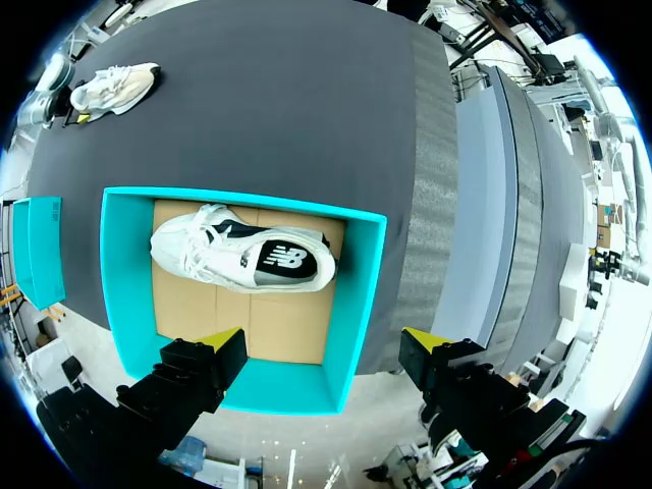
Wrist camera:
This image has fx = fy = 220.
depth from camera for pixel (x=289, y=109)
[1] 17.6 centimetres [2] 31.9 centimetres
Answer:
[2] 31.9 centimetres
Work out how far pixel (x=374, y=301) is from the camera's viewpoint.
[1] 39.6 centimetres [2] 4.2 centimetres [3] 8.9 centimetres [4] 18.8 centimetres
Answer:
[1] 39.6 centimetres
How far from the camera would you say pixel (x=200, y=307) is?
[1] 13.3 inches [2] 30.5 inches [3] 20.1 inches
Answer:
[1] 13.3 inches
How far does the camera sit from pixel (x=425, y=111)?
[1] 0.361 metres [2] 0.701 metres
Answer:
[1] 0.361 metres
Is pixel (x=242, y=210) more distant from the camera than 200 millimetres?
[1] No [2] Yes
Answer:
[2] Yes
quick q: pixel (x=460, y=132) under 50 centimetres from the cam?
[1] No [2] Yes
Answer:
[1] No
